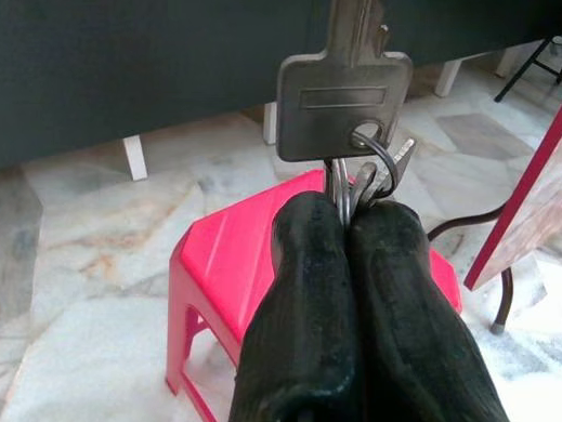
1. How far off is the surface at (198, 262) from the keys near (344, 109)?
Somewhere around 424 millimeters.
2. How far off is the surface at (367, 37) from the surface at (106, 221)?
Somewhere around 1124 millimeters.
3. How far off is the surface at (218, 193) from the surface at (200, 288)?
Somewhere around 740 millimeters.
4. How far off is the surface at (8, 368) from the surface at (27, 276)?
Somewhere around 208 millimeters.
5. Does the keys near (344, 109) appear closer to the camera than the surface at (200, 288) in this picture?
yes
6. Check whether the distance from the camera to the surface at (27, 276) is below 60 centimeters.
no
